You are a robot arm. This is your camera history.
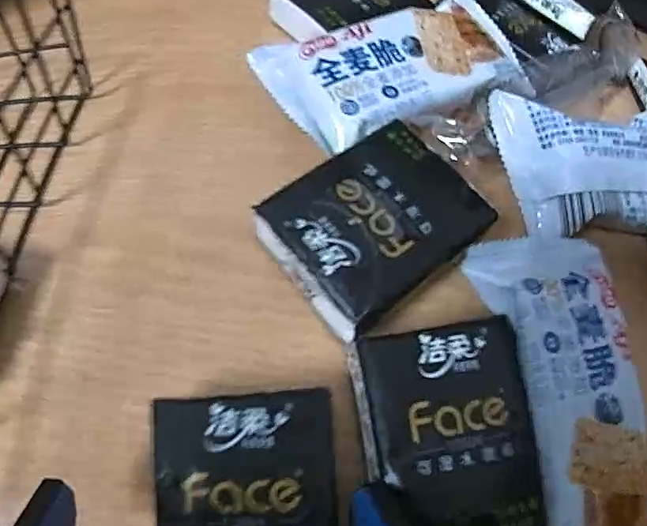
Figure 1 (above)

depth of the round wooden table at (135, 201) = 16.0 cm
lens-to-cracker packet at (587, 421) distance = 11.3 cm
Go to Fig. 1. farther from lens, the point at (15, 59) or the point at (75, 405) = The point at (15, 59)
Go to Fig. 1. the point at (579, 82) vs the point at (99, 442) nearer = The point at (99, 442)
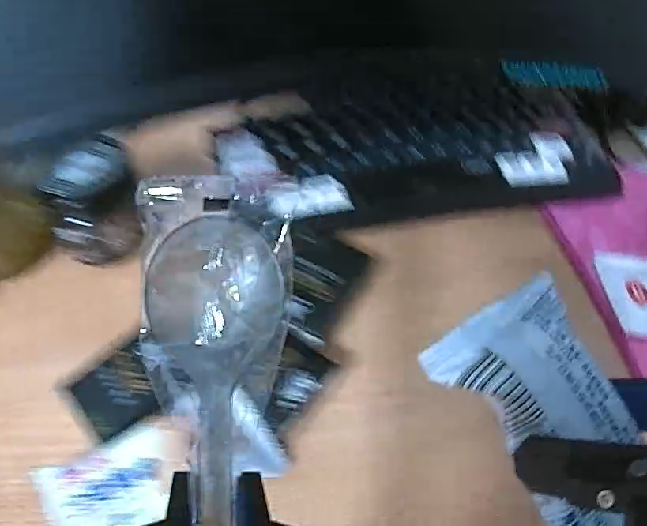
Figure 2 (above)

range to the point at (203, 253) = 13.3 cm
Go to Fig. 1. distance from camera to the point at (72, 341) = 13.6 cm
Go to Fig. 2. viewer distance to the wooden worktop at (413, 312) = 27.7 cm
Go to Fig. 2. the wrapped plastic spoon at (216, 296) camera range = 12.9 cm
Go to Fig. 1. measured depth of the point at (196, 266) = 15.0 cm
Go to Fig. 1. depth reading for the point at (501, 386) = 11.9 cm
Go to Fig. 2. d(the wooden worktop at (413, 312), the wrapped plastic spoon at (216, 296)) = 17.0 cm
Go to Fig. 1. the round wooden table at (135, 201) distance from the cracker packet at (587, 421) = 15.7 cm
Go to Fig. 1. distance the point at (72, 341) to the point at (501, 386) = 12.7 cm
